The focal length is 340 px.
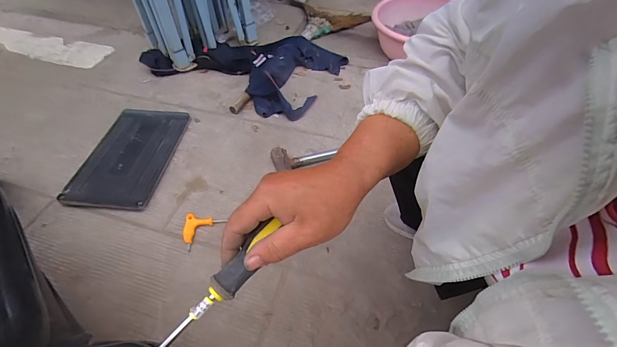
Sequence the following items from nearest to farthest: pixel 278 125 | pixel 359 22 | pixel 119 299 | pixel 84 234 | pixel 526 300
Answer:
pixel 526 300, pixel 119 299, pixel 84 234, pixel 278 125, pixel 359 22

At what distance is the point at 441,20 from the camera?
351mm

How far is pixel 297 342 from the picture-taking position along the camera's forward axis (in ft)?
2.066

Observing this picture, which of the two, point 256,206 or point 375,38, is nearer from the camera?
point 256,206

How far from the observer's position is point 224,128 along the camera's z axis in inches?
39.30

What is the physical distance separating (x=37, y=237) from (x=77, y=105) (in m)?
0.499

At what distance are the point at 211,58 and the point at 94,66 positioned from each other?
42.6 centimetres

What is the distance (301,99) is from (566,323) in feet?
3.206

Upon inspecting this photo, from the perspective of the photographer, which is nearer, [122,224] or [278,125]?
[122,224]

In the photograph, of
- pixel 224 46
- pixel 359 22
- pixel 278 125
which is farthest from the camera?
pixel 359 22

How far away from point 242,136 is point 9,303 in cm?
68.5

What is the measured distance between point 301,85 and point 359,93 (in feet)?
0.633

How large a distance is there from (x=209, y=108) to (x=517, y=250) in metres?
0.984

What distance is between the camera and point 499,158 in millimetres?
244

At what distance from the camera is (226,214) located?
0.823m

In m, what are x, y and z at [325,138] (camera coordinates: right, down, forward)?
(0.048, -0.099, 0.977)

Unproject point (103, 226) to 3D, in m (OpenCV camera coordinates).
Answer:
(-0.477, 0.123, 0.793)

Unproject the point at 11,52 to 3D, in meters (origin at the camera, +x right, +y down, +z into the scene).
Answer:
(-1.147, -0.466, 1.313)

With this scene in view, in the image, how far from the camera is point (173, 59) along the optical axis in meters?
1.209

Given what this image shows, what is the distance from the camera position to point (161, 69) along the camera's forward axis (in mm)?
1178

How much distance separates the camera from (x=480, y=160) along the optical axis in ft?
0.848

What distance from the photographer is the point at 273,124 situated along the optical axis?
1019 millimetres

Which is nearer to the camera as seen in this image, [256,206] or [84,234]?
[256,206]
